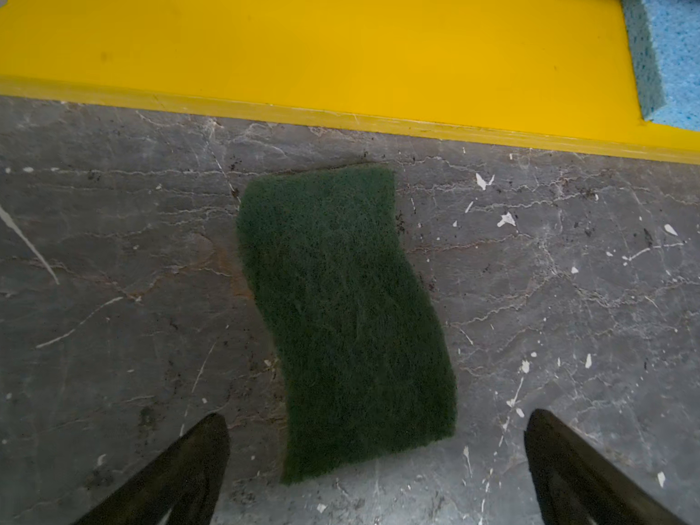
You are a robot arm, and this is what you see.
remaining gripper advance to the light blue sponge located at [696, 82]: 5.7 in
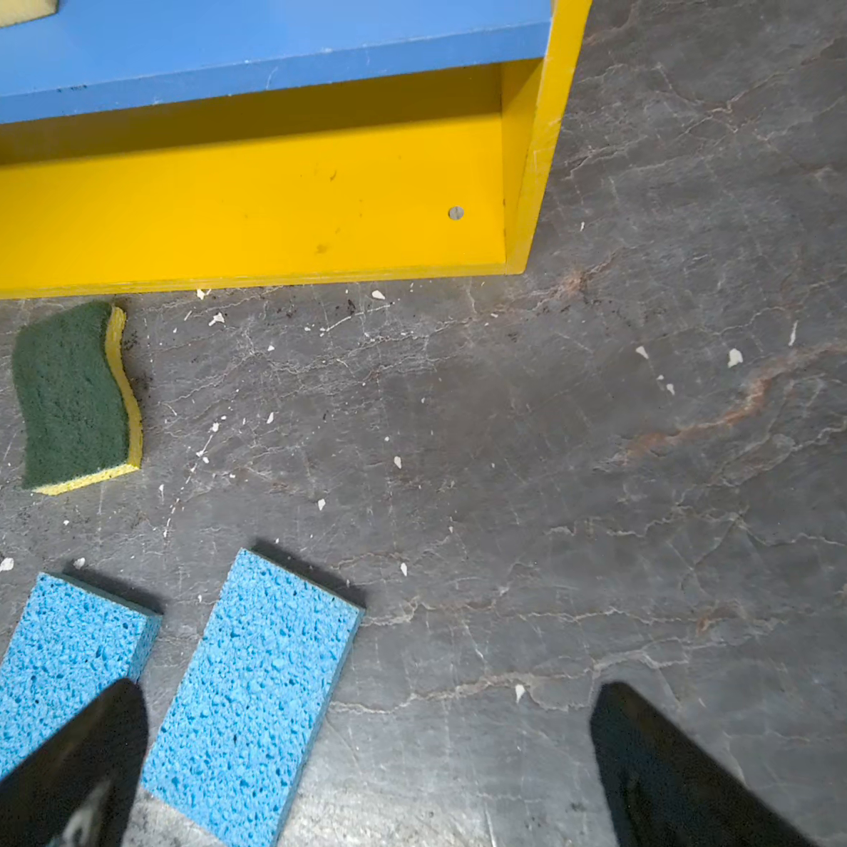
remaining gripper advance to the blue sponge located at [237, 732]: 3.6 in
